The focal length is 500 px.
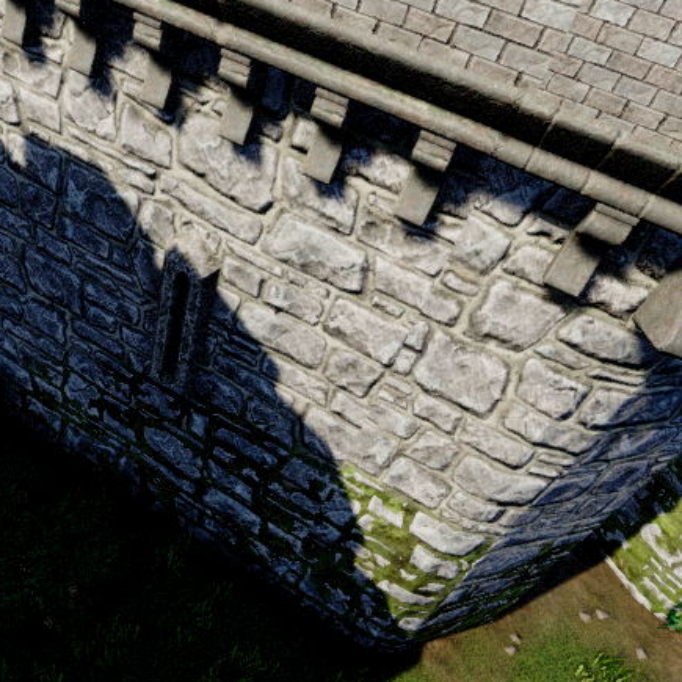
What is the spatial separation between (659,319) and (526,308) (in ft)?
3.50

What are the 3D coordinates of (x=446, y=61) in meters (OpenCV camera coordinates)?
(0.77, -2.09, 3.77)

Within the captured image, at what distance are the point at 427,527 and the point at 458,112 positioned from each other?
5169 mm

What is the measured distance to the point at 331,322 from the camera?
589 centimetres

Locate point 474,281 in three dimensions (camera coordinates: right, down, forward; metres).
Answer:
(1.29, -0.59, 5.05)

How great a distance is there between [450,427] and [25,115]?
659cm

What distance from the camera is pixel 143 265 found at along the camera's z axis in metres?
6.55

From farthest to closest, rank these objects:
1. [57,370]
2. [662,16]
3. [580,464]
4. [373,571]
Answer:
[57,370]
[373,571]
[580,464]
[662,16]

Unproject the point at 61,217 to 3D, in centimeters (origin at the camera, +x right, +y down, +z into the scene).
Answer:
(-391, -173, 669)

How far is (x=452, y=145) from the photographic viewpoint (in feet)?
13.6

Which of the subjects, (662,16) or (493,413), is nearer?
(662,16)

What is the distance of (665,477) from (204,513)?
30.7 feet

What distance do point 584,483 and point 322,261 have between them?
4283 millimetres

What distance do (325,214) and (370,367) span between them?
6.15 ft

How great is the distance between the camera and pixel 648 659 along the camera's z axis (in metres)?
10.5

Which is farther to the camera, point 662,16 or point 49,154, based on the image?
point 49,154

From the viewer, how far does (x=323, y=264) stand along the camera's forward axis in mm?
5556

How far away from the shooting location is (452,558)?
708 centimetres

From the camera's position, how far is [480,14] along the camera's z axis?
3586 mm

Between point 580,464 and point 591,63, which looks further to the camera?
point 580,464

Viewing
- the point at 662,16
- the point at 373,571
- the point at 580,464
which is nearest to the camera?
the point at 662,16

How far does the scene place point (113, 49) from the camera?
17.2ft

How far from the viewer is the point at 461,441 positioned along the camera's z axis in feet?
19.7
